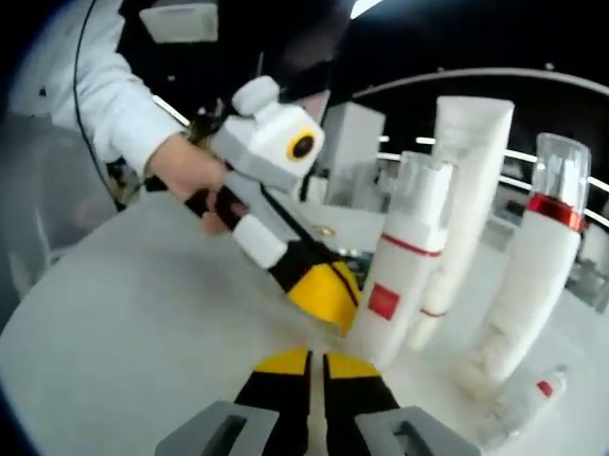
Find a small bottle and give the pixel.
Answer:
(518, 406)

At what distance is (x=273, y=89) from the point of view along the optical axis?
0.15 metres

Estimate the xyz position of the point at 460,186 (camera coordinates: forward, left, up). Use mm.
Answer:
(114, -96, 28)

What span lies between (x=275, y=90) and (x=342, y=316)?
0.17 metres

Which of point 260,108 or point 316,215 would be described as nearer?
point 260,108

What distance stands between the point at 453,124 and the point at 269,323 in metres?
0.19

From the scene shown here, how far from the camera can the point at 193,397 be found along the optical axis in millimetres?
74

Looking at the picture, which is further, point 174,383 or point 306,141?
point 306,141

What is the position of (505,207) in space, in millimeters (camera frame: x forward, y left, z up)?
(2725, -3452, 455)

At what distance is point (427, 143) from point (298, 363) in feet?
16.64

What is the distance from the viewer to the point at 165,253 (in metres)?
0.21

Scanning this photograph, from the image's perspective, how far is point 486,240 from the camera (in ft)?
4.15

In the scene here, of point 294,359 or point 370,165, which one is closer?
point 294,359

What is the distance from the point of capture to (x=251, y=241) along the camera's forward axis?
0.432 feet

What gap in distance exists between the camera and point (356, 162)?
4.34 m

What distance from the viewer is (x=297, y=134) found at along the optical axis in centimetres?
15.6

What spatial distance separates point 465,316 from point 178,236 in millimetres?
354

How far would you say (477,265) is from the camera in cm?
39.1
